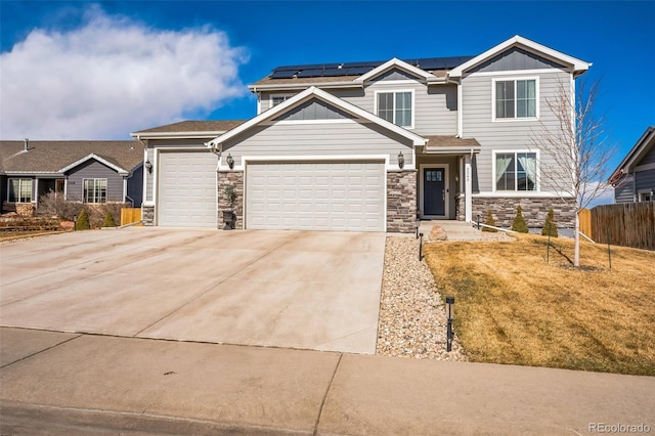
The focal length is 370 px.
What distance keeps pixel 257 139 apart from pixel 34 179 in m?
21.6

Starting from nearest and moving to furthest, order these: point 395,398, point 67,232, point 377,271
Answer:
point 395,398
point 377,271
point 67,232

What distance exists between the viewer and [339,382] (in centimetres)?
384

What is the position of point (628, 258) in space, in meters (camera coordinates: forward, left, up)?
(8.93, -7.24, -0.97)

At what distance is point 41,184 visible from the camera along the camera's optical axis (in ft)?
85.6

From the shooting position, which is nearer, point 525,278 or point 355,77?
point 525,278

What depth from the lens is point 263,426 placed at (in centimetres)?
312

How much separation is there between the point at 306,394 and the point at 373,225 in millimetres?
9628

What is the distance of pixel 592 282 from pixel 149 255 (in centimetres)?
991

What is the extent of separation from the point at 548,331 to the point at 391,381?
107 inches

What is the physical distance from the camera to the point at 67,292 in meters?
6.84

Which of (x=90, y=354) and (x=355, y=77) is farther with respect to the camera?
(x=355, y=77)

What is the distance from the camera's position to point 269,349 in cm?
470

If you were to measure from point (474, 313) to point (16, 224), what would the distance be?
20.1 meters

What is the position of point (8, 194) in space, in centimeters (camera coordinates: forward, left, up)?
(2602, 2230, 161)

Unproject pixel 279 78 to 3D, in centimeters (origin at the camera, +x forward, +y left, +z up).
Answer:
(1962, 251, 737)

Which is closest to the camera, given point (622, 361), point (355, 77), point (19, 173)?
point (622, 361)

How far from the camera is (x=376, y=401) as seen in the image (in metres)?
3.46

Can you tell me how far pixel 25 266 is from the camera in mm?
8594

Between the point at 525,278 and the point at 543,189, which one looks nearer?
the point at 525,278

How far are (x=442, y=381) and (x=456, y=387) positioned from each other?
169 millimetres

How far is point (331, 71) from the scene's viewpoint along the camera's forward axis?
19.8 metres

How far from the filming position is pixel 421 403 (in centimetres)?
344
